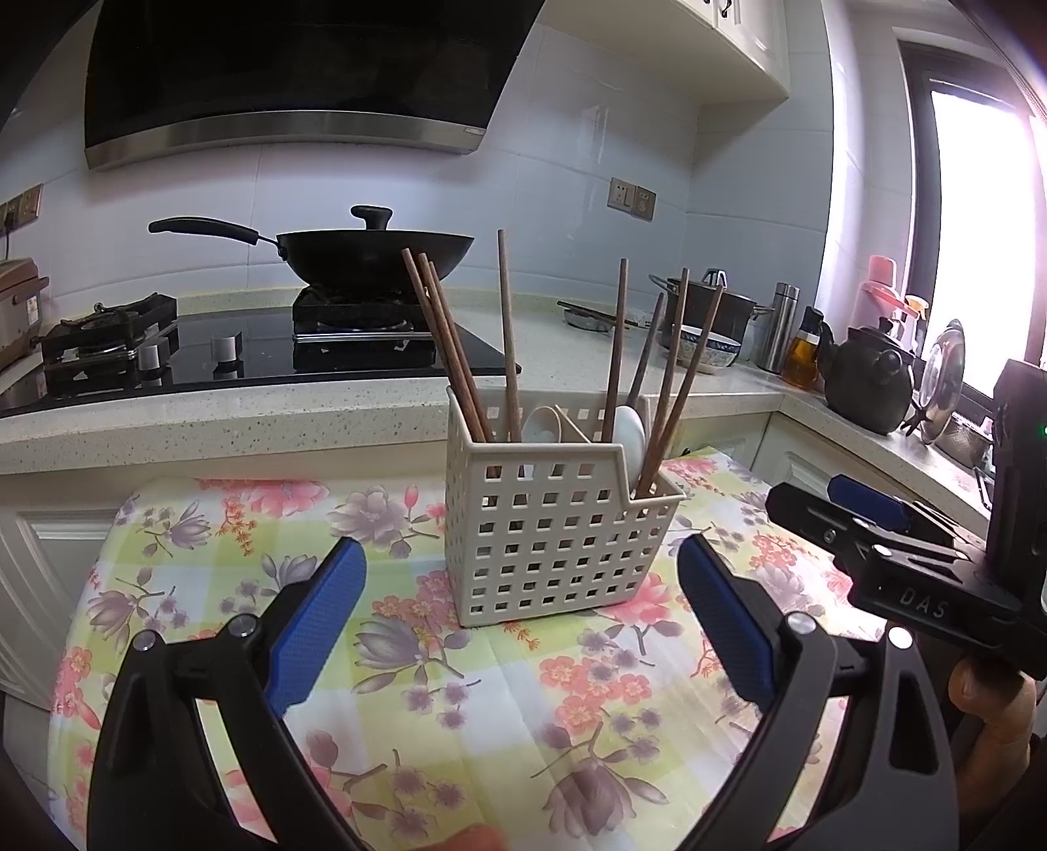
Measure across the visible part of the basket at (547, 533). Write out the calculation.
Real size ≈ 15.8 cm
Edges: (561, 612), (568, 393)
Size in the image = sqrt((568 - 561)^2 + (612 - 393)^2) = 219 px
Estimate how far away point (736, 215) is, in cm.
93.4
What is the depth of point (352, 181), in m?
0.693
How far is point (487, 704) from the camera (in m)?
0.204
